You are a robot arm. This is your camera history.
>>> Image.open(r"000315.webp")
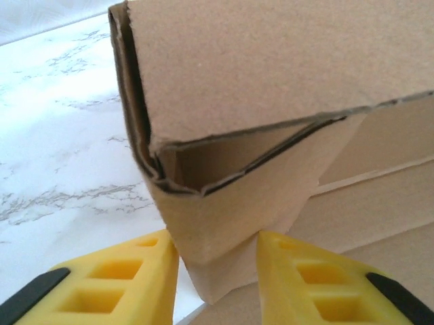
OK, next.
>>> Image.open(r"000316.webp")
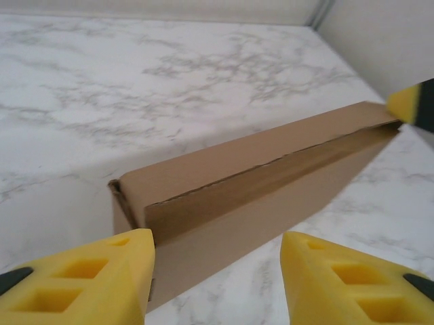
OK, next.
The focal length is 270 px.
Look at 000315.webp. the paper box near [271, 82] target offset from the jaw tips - Right: 1.0 centimeters, up: 6.1 centimeters and back: 1.5 centimeters.
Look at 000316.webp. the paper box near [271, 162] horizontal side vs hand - Right.
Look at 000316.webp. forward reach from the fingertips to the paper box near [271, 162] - 7.9 centimeters.
